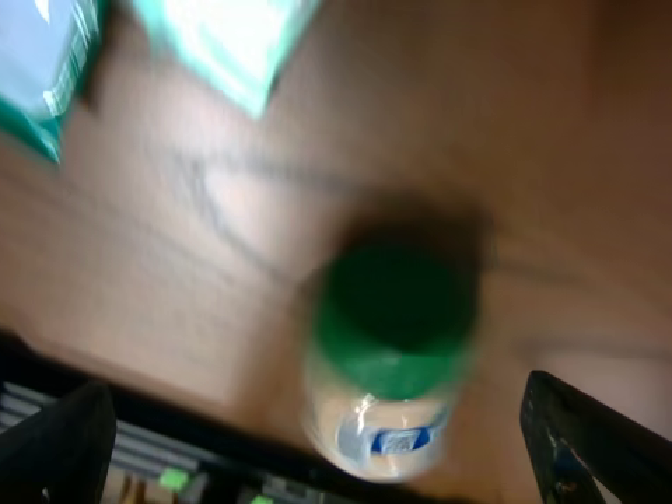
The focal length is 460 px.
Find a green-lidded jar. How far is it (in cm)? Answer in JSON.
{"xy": [388, 361], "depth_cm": 16.9}
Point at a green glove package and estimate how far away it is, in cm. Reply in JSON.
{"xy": [2, 51], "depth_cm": 14.1}
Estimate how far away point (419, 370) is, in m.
0.170
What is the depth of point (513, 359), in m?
0.243
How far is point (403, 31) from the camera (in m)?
0.154
